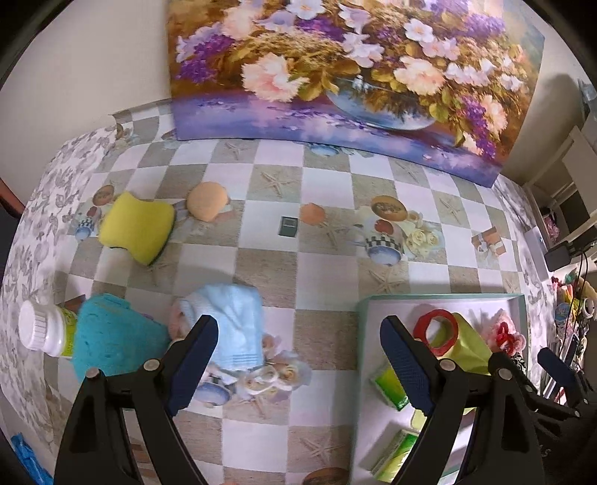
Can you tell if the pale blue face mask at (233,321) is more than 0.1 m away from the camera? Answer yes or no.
Yes.
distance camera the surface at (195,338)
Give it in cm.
8.9 cm.
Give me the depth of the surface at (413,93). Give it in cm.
22.9 cm.
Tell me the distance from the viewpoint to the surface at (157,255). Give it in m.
0.232 m.
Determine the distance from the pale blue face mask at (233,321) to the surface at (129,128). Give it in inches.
16.8 in.
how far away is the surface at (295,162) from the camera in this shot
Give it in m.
0.295 m.
